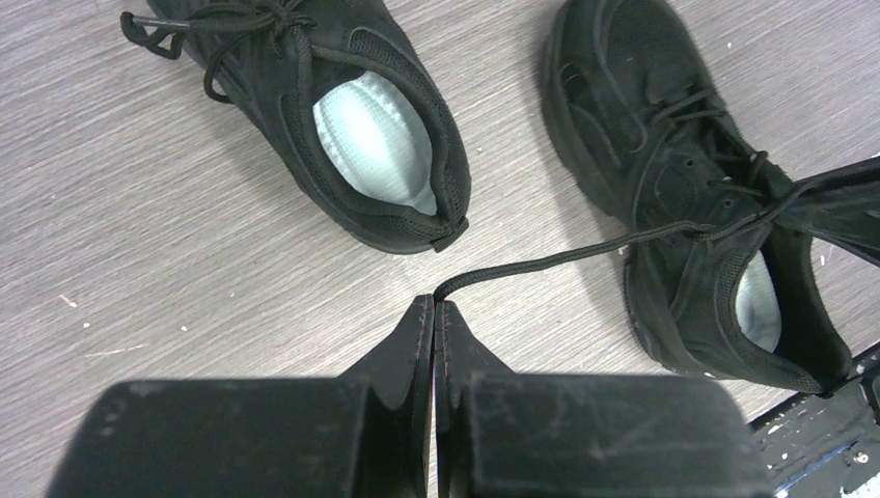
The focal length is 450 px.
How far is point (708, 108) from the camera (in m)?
0.25
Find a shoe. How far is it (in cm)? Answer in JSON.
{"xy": [309, 61], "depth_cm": 17.5}
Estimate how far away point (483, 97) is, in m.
0.30
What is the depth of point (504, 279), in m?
0.32
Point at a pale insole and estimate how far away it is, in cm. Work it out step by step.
Pixel: (374, 137)
Edges: (340, 174), (426, 129)
Size in the image = sqrt((426 - 340)**2 + (174 - 129)**2) = 97 px
Real size ~ 4.6 cm
Depth = focal length * real size / size in the image = 450 * 4.6 / 97 = 21.3 cm
